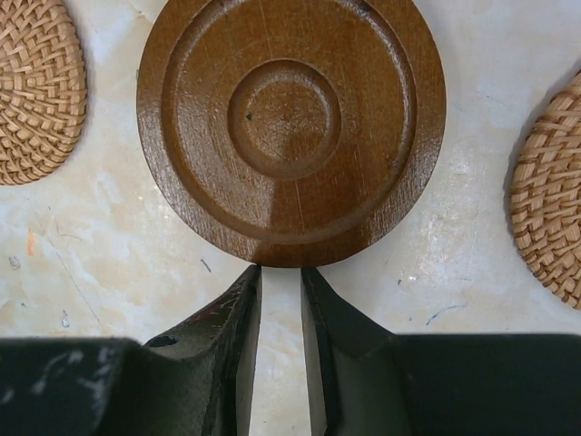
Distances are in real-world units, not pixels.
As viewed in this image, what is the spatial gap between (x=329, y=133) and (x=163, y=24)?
6.7cm

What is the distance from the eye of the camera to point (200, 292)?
0.537 ft

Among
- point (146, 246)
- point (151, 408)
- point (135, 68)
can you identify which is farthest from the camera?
point (146, 246)

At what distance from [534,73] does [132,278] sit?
0.588 feet

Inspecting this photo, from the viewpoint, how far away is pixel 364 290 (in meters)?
0.15

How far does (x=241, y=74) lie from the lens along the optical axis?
0.12 metres

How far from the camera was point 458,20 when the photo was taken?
112 mm

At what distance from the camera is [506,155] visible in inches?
4.83

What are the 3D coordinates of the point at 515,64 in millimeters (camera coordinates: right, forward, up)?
(73, 114, 50)

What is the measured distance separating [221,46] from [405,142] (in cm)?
7.0

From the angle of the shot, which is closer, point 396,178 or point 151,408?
point 151,408

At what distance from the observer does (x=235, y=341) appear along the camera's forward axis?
7.4cm

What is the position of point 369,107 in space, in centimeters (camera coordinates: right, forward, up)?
(2.6, 11.8, 3.8)

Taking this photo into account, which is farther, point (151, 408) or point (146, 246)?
point (146, 246)

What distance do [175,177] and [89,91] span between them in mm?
51

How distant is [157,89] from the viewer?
0.13 m

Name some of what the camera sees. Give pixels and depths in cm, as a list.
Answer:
- wooden coaster (290, 128): 12.7 cm

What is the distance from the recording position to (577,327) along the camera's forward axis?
5.42 inches
